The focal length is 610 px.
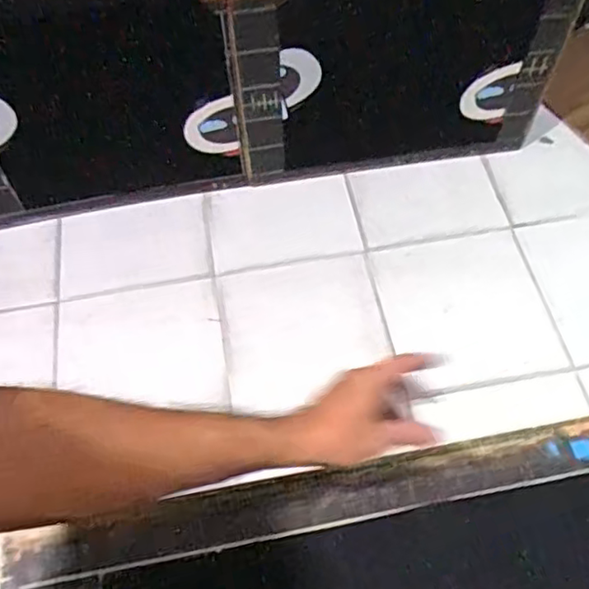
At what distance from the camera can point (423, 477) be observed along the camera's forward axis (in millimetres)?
587

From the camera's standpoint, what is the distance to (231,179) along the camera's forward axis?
1690 millimetres

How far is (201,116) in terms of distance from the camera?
4.910 feet

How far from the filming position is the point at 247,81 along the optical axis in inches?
55.45

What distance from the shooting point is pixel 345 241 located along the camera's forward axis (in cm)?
162.7

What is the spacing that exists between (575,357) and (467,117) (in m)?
0.670

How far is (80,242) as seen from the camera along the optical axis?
1632mm

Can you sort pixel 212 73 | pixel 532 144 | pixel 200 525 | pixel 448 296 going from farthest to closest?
pixel 532 144
pixel 448 296
pixel 212 73
pixel 200 525

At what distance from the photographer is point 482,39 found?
56.91 inches

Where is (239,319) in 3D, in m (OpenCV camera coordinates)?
(-0.138, 0.059, 1.523)

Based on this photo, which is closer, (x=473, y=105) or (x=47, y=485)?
(x=47, y=485)

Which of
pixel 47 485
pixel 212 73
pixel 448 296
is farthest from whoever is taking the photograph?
pixel 448 296

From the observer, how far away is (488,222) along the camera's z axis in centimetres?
178.2

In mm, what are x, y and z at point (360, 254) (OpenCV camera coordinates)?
(173, -107, 1603)

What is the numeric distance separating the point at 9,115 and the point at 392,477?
126.8 cm

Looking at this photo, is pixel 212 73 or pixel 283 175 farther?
pixel 283 175

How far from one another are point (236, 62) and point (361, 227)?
0.560m

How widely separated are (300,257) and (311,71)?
1.561 feet

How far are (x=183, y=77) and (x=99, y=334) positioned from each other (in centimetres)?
65.8

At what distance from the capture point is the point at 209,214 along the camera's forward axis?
5.403 ft

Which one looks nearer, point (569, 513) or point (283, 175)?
point (569, 513)

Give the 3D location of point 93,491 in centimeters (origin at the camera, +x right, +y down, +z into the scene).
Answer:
(-13.2, 12.8, 40.6)

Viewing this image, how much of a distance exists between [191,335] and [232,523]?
38.15 inches
